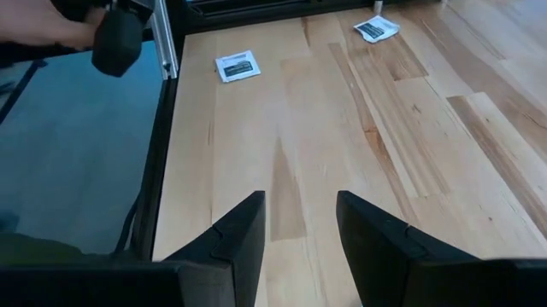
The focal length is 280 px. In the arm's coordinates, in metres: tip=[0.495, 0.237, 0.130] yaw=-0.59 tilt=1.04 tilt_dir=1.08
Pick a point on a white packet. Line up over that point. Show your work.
White packet: at (236, 66)
Where the gripper would land: (320, 282)
Offset right in the picture ≈ -0.087 m
Offset up in the picture ≈ 0.270 m
Picture right, in the arm's axes = (cos(yaw), sin(yaw)) = (cos(-0.59), sin(-0.59)) = (0.831, -0.556)
Picture up, in the arm's axes = (-sin(yaw), cos(yaw)) = (0.556, 0.831)
Move = offset right × picture right + offset up × picture up = -0.087 × (0.831, -0.556) + 0.270 × (0.556, 0.831) = (0.078, 0.273) m
Target = tip + move = (0.495, 0.237) + (0.078, 0.273) = (0.573, 0.510) m
Length of the move = √(0.078² + 0.273²) = 0.284 m
Lined up before the move (within 0.02 m)? 0.284 ≥ 0.02, so no
